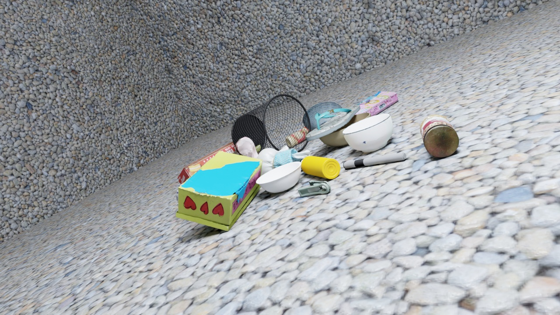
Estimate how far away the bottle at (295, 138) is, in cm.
136.3
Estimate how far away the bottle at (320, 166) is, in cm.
89.4
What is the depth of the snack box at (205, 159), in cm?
140.7
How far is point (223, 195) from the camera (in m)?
0.847
